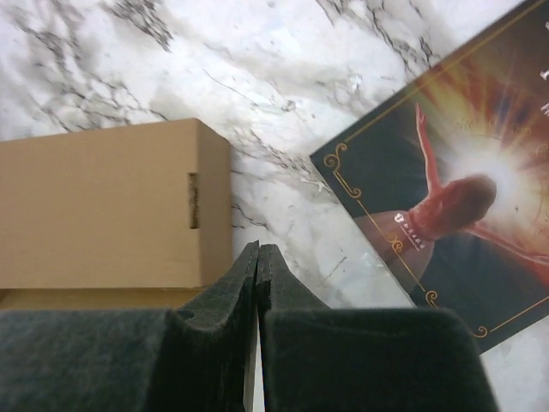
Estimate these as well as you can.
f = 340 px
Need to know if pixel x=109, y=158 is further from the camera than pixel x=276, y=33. No.
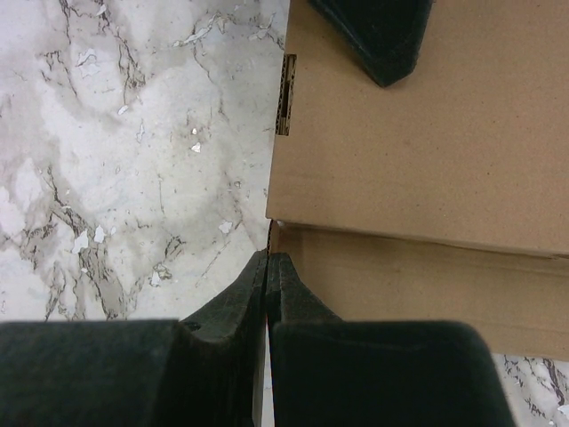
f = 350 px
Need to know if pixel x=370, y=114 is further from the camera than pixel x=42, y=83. No.
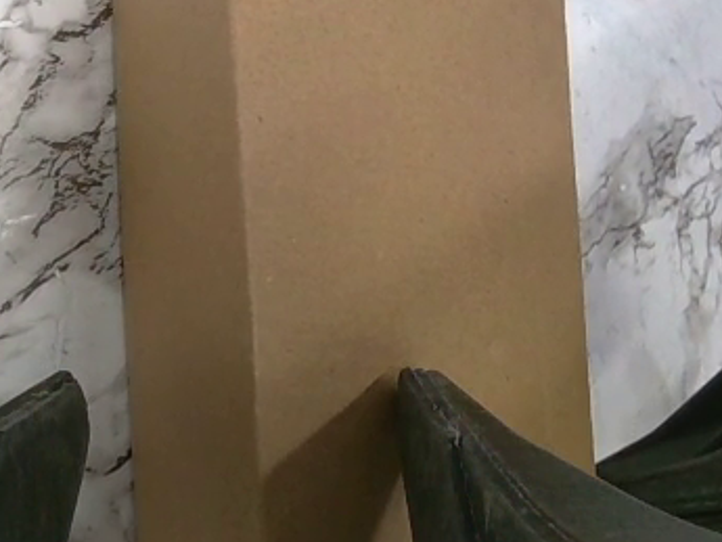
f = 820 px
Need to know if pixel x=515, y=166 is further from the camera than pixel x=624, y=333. No.
